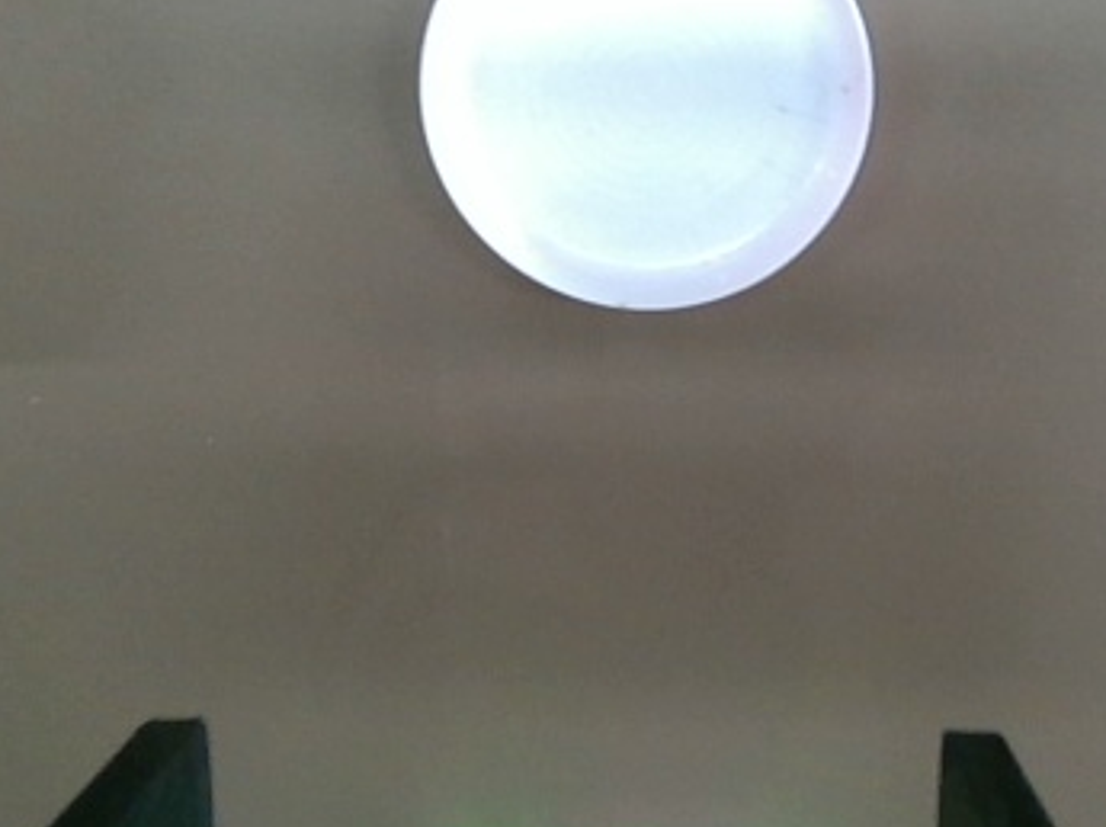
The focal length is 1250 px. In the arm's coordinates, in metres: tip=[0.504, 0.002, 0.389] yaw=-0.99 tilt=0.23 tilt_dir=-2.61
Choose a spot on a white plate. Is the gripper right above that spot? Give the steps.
White plate: pixel (642, 68)
Spot straight below the gripper: (644, 136)
Gap right in the picture: about -0.001 m
Gap up in the picture: about 0.029 m
Picture right, in the arm's axes = (cos(yaw), sin(yaw)) = (cos(-0.99), sin(-0.99)) = (0.549, -0.836)
Picture up, in the arm's axes = (-sin(yaw), cos(yaw)) = (0.836, 0.549)
Move = gap right * picture right + gap up * picture up = -0.001 * (0.549, -0.836) + 0.029 * (0.836, 0.549) = (0.024, 0.017) m
Goal = tip + move = (0.504, 0.002) + (0.024, 0.017) = (0.528, 0.019) m
Distance to move = sqrt(0.024^2 + 0.017^2) = 0.029 m
Lined up (within 0.02 m)? 0.029 >= 0.02, so no
